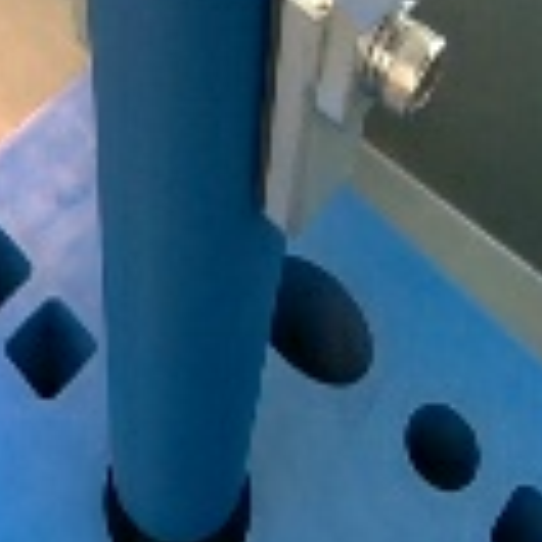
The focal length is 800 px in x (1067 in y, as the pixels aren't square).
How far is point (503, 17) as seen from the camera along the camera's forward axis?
0.31m

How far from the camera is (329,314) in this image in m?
0.29

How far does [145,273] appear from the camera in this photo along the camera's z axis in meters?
0.14

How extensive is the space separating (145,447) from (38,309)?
0.298ft

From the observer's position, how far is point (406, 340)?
0.883 feet

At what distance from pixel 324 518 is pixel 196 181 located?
0.13m

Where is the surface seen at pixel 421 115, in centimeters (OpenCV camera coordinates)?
(6.3, -5.0, 35.2)

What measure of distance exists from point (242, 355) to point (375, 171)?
8.45 inches

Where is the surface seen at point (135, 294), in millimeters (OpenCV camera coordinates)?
(-26, 3, 151)

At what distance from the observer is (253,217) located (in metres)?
0.14

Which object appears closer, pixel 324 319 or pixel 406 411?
pixel 406 411

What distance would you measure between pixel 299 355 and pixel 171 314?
0.16 metres

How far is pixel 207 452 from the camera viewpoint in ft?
0.59

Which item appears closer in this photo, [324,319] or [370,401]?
[370,401]

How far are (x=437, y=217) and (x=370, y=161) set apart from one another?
0.04m

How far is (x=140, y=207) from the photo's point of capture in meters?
0.14

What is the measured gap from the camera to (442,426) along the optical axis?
26.4cm

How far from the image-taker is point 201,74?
11.6 centimetres

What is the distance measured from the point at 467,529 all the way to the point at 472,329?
54 mm

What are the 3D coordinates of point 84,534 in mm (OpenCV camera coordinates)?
(-53, 56, 223)
